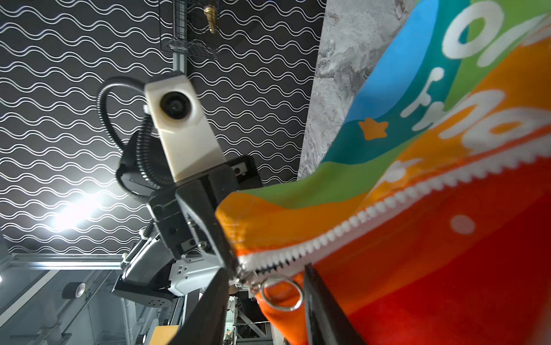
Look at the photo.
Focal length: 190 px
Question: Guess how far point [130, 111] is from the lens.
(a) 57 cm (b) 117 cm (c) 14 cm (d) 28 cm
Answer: a

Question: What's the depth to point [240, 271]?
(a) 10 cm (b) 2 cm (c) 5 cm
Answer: a

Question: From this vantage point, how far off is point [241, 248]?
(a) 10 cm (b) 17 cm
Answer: a

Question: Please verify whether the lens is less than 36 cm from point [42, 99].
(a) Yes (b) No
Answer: b

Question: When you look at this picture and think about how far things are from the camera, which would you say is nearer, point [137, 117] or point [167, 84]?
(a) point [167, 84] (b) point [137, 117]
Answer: a

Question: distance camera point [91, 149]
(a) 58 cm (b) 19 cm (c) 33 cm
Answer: a

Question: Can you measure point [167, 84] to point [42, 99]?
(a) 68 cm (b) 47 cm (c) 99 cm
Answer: a

